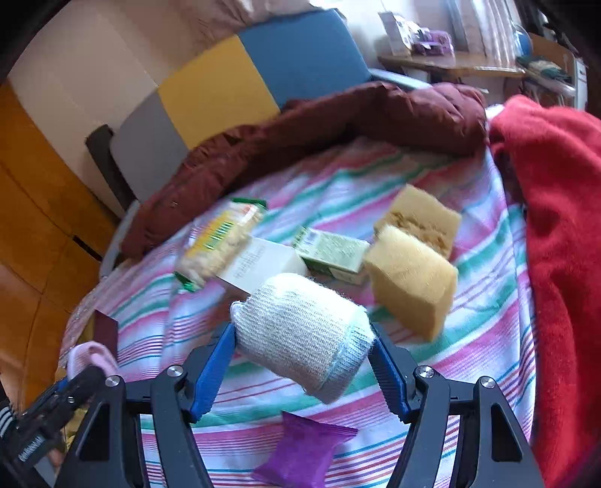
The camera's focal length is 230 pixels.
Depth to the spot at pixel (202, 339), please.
In camera coordinates, the spot at pixel (202, 339) has a depth of 22.8 centimeters.
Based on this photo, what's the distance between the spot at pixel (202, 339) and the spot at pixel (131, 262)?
The 3D distance between the spot at pixel (202, 339) and the spot at pixel (131, 262) comes to 36.6 centimeters.
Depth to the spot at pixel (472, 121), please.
In this image, the depth of the spot at pixel (472, 121) is roughly 19.0 centimeters.
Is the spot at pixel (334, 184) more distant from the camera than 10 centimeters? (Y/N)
Y.
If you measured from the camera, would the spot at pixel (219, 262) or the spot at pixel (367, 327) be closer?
Of the spot at pixel (219, 262) and the spot at pixel (367, 327), nearest the camera position is the spot at pixel (367, 327).
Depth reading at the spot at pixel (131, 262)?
In this image, the depth of the spot at pixel (131, 262) is roughly 43.7 centimeters.
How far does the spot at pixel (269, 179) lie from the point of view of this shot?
The photo places the spot at pixel (269, 179) at a depth of 35.6 centimeters.
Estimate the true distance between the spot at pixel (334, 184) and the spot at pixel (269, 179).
Between the spot at pixel (334, 184) and the spot at pixel (269, 179), the distance is 12.6 centimeters.
